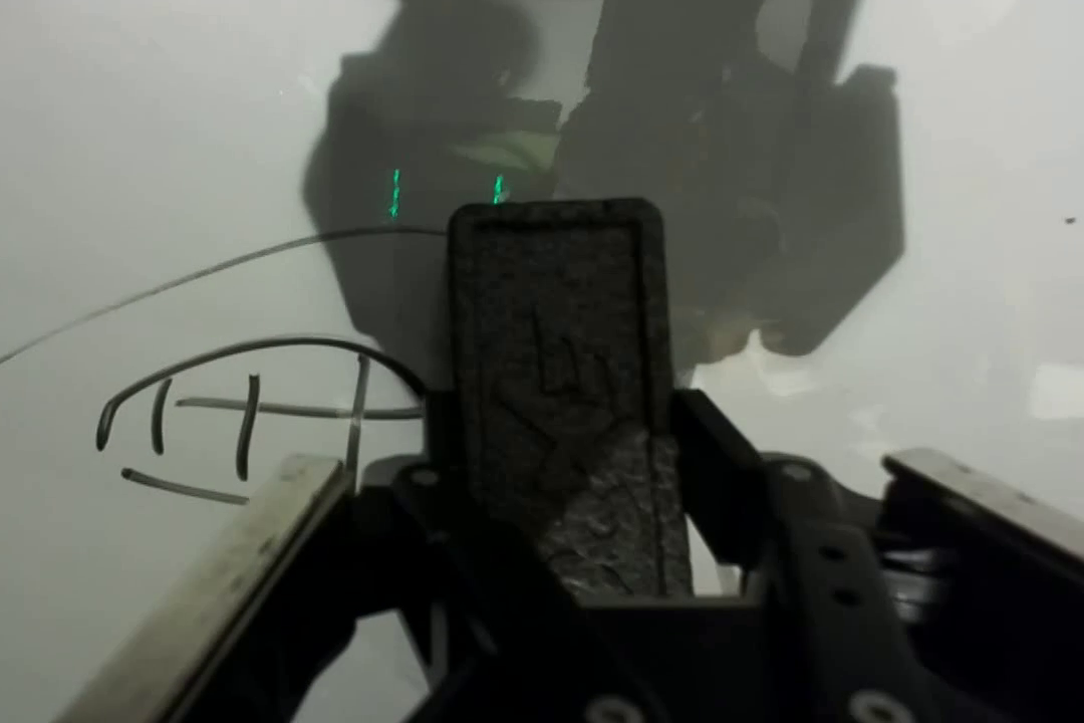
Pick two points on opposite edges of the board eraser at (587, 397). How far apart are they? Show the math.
True span ≈ 4.5 cm
Edge pixels: (460, 408), (672, 391)
Apparent span = √((672 − 460)² + (408 − 391)²) = 213 px
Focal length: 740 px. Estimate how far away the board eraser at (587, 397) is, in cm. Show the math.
Depth = focal length × true span ÷ apparent span = 740 × 4.5 ÷ 213 = 15.6 cm
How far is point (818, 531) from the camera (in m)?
0.102
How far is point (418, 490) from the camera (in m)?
0.119
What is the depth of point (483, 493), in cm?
14.9
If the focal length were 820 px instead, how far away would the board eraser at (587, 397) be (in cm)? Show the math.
Depth = focal length × true span ÷ apparent span = 820 × 4.5 ÷ 213 = 17.3 cm
